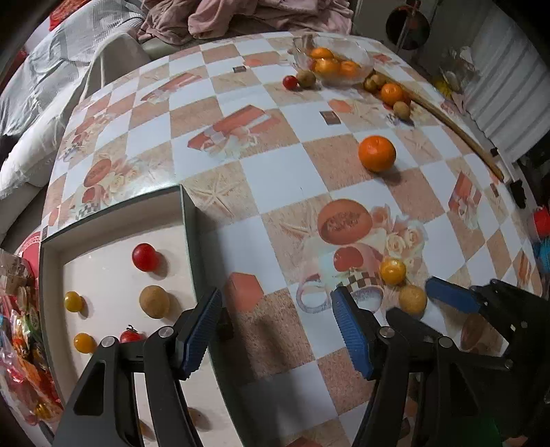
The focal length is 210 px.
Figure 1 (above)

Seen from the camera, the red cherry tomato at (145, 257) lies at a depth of 14.3cm.
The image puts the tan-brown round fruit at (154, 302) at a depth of 13.1cm.
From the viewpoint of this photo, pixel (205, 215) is 17.6cm away.
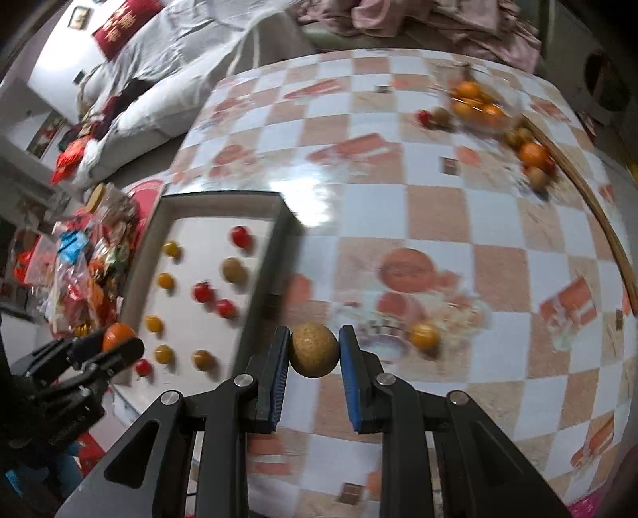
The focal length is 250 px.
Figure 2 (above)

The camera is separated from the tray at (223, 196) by 26.2cm.
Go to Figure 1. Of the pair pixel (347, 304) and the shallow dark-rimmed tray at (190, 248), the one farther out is the shallow dark-rimmed tray at (190, 248).
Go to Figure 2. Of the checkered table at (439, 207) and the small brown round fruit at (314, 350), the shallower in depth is the small brown round fruit.
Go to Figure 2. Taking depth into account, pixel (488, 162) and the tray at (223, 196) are 31.4cm apart.
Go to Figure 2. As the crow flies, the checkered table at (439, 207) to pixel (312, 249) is 13.4cm.
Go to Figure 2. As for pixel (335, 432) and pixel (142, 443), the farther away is pixel (335, 432).
